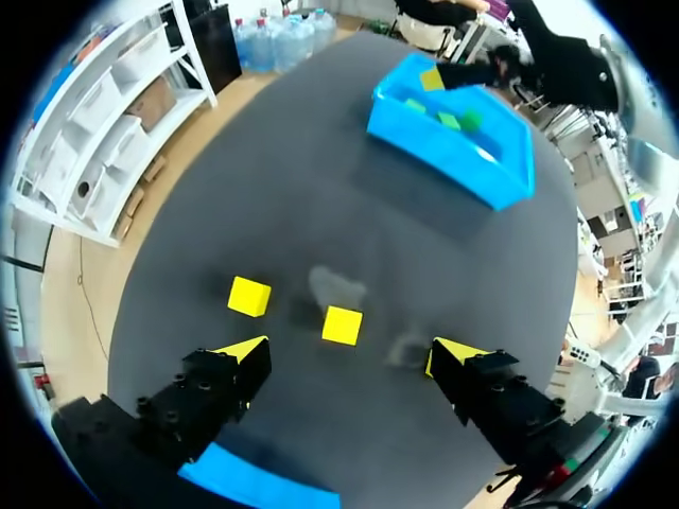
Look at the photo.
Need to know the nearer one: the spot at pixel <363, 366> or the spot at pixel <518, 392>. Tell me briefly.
The spot at pixel <518, 392> is nearer.
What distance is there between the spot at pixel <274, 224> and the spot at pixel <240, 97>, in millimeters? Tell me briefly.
Close to 1494 millimeters.
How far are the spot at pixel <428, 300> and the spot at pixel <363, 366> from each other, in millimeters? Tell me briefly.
Around 100 millimeters.
